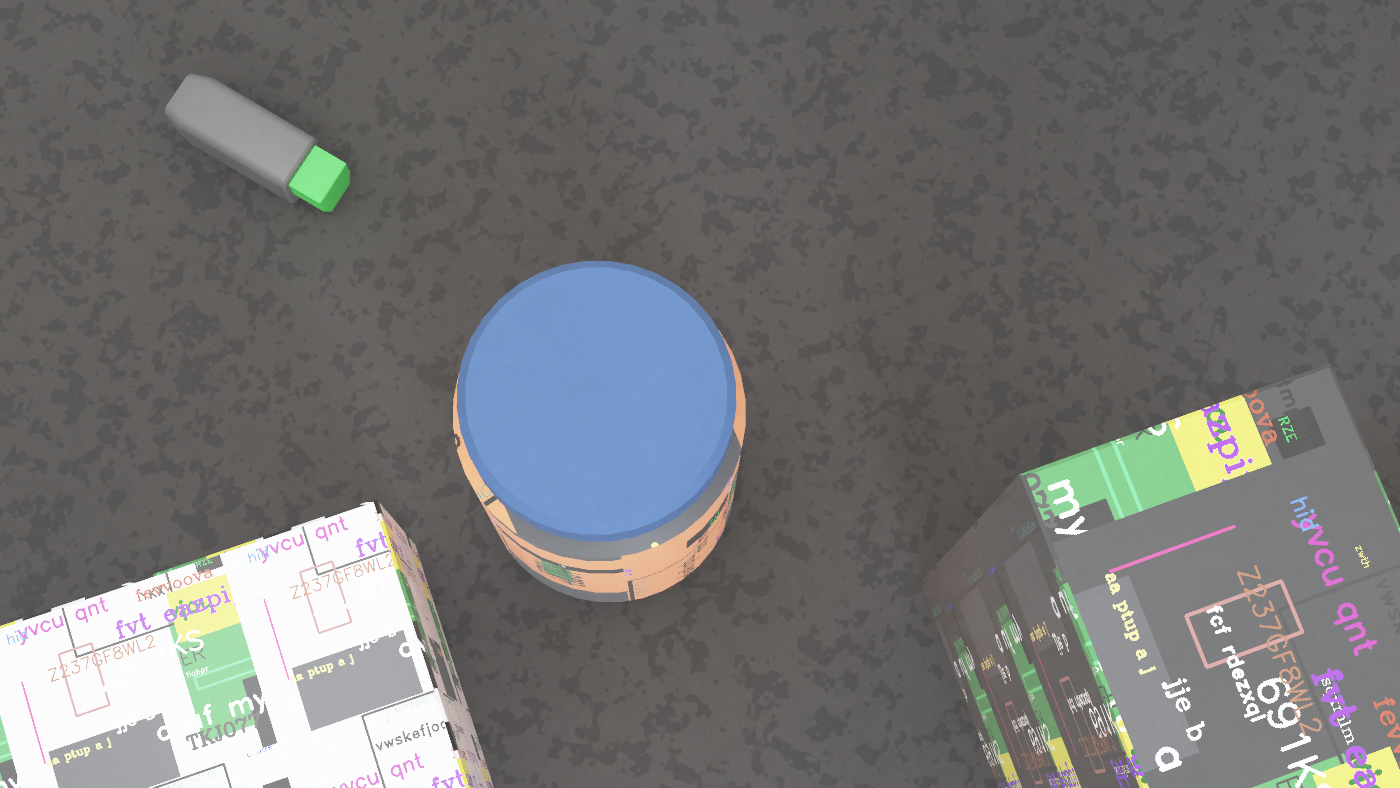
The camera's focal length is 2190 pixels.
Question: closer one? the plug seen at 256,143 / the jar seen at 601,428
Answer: Pretty sure it's the jar.

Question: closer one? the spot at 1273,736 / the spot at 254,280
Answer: Pretty sure it's the spot at 1273,736.

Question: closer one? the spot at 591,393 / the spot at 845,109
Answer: Pretty sure it's the spot at 591,393.

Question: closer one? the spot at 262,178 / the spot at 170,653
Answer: Pretty sure it's the spot at 170,653.

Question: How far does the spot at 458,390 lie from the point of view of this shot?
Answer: Close to 18.3 inches.

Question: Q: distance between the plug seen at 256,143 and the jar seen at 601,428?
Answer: My estimate is 6.4 inches.

